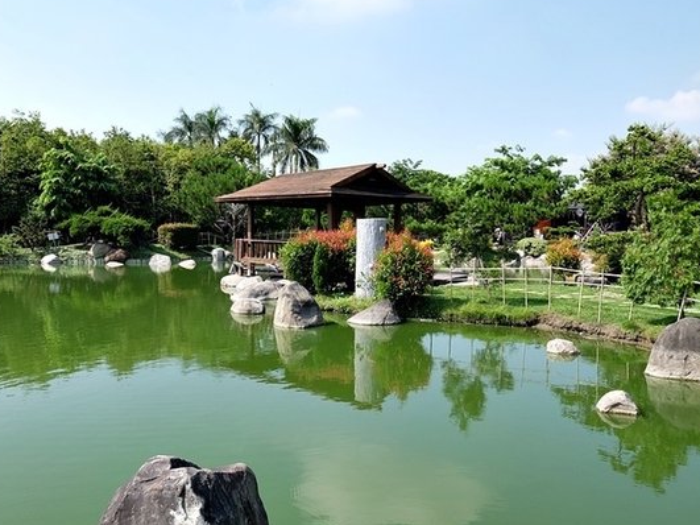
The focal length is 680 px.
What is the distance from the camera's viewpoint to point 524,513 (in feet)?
20.7

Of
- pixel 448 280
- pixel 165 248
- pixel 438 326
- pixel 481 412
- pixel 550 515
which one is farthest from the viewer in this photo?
pixel 165 248

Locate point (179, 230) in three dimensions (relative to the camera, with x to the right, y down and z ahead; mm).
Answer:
(-9457, -1781, 37097)

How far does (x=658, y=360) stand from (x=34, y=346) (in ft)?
38.1

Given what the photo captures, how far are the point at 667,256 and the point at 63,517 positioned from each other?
1219cm

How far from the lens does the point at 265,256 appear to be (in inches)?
983

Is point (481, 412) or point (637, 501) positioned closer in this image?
point (637, 501)

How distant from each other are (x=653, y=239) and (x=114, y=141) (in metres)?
34.9

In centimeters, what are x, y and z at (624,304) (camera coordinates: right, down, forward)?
(647, 101, 1663)

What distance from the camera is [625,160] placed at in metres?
25.7

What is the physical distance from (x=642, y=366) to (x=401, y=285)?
5986 millimetres

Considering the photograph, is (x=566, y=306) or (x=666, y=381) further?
(x=566, y=306)

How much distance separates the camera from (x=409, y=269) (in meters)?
16.8

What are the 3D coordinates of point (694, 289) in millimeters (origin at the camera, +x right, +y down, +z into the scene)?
(7125, 582, 14698)

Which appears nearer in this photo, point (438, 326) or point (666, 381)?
point (666, 381)

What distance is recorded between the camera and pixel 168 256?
113ft

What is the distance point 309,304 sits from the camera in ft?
54.2

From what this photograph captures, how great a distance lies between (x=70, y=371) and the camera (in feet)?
37.0

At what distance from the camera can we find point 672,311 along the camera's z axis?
50.6 feet

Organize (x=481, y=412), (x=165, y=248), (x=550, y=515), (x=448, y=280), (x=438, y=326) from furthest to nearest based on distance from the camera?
1. (x=165, y=248)
2. (x=448, y=280)
3. (x=438, y=326)
4. (x=481, y=412)
5. (x=550, y=515)

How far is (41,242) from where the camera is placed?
35.6 metres

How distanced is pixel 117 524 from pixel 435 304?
14.1 metres

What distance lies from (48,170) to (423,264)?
26.5 metres
